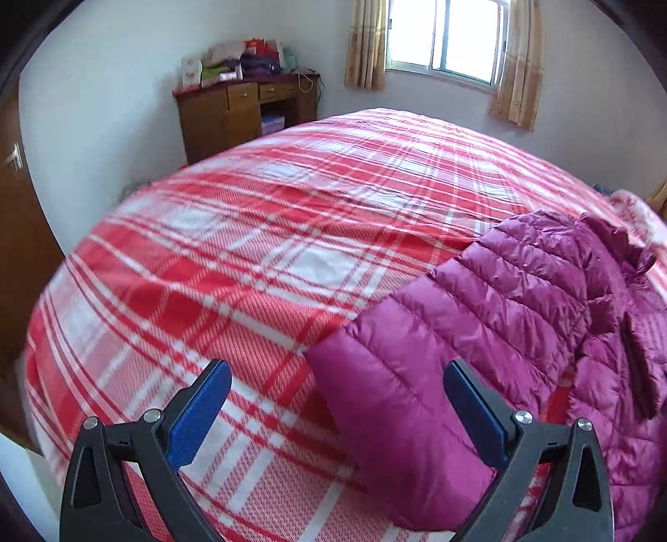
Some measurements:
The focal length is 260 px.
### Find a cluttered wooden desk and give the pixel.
[246, 112]

